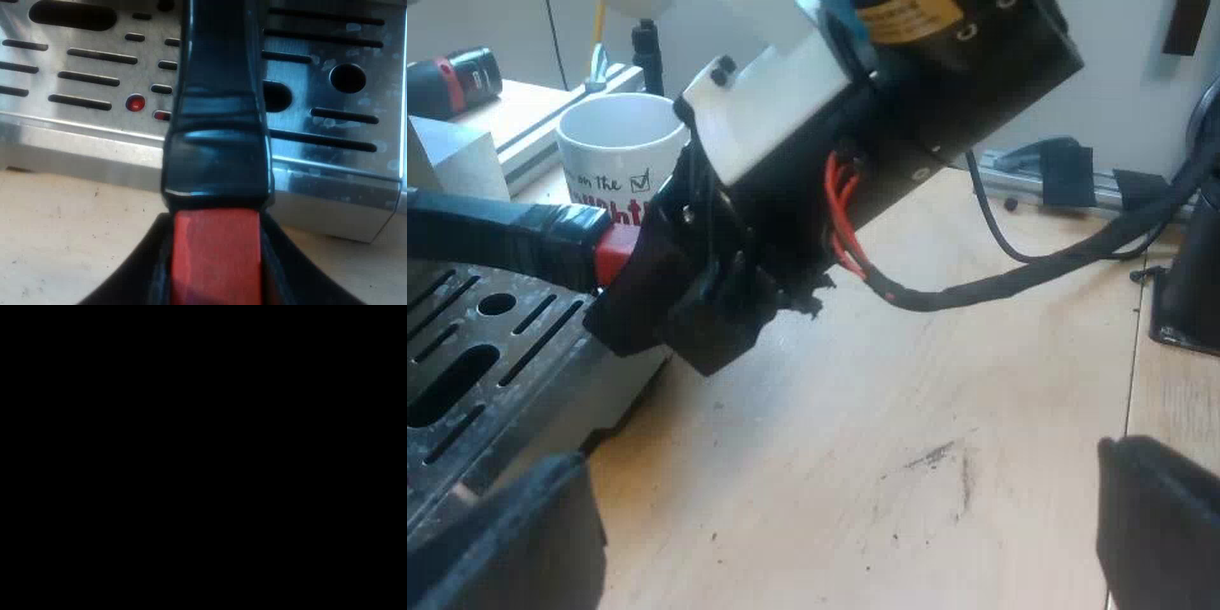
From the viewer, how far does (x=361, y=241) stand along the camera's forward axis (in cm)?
21.9

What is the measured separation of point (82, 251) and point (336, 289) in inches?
7.95

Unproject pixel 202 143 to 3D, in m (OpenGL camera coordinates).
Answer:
(-0.002, 0.004, -0.096)

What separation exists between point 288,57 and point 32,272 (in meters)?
0.200

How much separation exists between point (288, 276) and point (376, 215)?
0.134 metres

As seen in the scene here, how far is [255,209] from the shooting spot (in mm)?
93

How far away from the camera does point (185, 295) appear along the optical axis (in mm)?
86

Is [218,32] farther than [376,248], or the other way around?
[376,248]

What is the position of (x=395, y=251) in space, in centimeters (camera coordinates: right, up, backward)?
(11.0, -5.4, -23.1)

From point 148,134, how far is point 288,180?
0.078 m

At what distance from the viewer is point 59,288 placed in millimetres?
235

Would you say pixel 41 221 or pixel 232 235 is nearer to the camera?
pixel 232 235

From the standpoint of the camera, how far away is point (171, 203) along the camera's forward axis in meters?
0.093

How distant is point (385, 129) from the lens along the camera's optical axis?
198 mm

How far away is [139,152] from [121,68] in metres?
0.054

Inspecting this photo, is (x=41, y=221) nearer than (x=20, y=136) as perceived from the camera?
No

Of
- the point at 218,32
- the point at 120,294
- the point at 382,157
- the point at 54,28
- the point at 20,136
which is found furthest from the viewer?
the point at 54,28

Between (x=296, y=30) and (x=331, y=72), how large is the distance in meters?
0.034

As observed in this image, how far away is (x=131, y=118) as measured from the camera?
213mm

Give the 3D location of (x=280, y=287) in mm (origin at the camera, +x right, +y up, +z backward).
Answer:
(13, -24, -74)

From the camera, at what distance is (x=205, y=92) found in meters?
0.101

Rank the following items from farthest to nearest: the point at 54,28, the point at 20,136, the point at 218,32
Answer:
the point at 54,28 > the point at 20,136 > the point at 218,32

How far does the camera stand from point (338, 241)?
236mm
